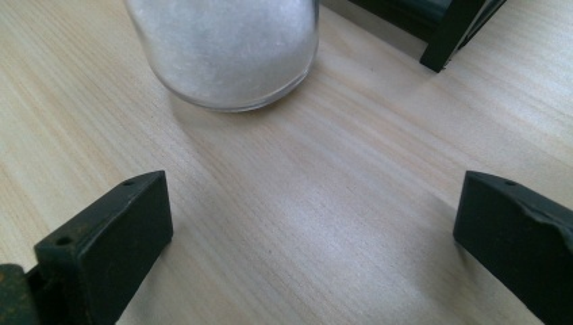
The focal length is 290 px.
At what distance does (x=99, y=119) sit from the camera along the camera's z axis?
0.153 meters

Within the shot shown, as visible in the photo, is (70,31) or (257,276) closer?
(257,276)

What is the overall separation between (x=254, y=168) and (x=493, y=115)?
0.414 feet

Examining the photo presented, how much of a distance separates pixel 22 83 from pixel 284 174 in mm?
157

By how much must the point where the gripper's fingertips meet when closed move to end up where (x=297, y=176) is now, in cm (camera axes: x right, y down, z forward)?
(-0.3, -0.2, 2.7)

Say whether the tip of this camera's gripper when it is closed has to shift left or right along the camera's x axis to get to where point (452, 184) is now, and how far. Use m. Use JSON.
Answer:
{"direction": "right", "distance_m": 0.069}

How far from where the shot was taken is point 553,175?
0.448 feet

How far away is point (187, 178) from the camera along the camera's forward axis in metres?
0.139

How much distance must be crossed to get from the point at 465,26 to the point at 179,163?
151mm

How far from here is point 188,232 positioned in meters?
0.128

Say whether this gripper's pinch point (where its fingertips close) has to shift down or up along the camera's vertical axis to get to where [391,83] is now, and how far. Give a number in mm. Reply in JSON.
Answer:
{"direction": "up", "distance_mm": 52}

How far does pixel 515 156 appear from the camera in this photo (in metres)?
0.141

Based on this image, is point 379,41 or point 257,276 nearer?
point 257,276

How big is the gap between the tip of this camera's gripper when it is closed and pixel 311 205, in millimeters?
23

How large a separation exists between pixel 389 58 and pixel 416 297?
12.5cm

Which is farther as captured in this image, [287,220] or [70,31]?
[70,31]

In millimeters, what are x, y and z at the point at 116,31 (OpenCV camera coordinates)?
(-103, -81, 179)

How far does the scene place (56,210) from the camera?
5.26 inches

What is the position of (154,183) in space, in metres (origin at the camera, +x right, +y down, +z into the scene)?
(-0.038, 0.006, 0.086)

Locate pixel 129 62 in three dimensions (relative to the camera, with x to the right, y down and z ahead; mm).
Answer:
(-91, -58, 169)

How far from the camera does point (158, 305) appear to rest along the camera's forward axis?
4.37 inches

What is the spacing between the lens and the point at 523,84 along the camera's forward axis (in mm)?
159

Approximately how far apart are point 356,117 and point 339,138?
0.052 ft

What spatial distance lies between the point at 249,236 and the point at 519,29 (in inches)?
7.90

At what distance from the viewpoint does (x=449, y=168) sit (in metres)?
0.139
